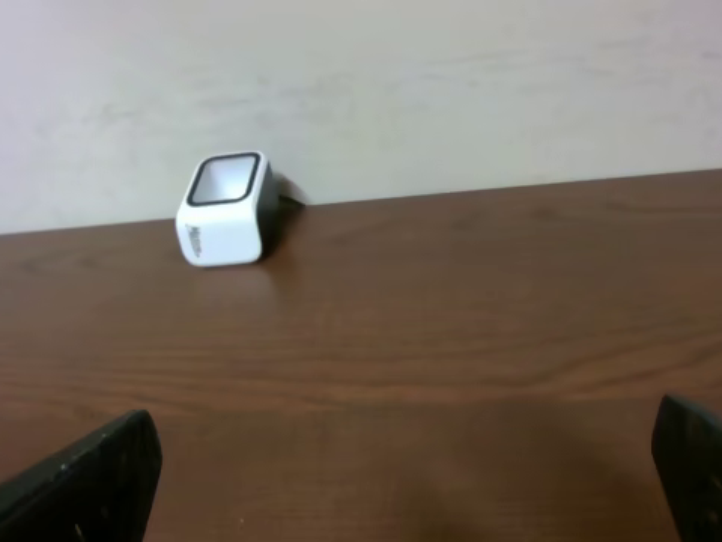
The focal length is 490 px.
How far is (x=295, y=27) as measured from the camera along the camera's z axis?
1.687 ft

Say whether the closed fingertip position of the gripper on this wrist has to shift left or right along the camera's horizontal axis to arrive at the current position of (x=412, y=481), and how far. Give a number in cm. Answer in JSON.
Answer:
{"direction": "right", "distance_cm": 2.2}

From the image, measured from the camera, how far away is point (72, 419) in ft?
1.189

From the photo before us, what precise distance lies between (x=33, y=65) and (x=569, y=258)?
2.059 feet

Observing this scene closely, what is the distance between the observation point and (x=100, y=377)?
15.65 inches

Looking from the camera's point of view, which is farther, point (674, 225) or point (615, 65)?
point (615, 65)

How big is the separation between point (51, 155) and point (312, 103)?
0.353 m

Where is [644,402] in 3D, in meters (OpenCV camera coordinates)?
(0.172, 0.080, 0.282)

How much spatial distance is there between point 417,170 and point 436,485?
15.31 inches

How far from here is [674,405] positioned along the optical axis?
0.282ft

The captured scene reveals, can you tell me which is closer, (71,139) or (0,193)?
(71,139)

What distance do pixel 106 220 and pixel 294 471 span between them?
53.3 cm

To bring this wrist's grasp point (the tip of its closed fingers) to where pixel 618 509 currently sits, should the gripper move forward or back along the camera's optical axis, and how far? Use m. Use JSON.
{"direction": "forward", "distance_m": 0.139}

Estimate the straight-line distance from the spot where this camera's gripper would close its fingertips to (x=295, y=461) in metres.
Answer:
0.221

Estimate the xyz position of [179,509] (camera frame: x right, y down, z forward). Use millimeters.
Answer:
(-102, 135, 283)

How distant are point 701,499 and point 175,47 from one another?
607 millimetres

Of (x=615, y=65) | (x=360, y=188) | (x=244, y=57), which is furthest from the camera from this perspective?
(x=360, y=188)

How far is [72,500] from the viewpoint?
0.244ft

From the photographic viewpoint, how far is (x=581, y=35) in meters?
0.470

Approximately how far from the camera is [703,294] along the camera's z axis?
1.156ft

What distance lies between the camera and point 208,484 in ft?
0.965

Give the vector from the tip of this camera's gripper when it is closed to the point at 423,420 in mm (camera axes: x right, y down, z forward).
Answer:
(33, 59, 208)

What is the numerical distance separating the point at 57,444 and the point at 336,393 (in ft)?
0.625

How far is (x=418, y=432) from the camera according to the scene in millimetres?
296

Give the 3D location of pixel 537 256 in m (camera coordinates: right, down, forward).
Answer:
(0.160, -0.013, 0.430)

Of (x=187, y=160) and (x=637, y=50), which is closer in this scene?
(x=637, y=50)

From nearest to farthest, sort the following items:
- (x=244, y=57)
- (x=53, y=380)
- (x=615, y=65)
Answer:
(x=53, y=380), (x=615, y=65), (x=244, y=57)
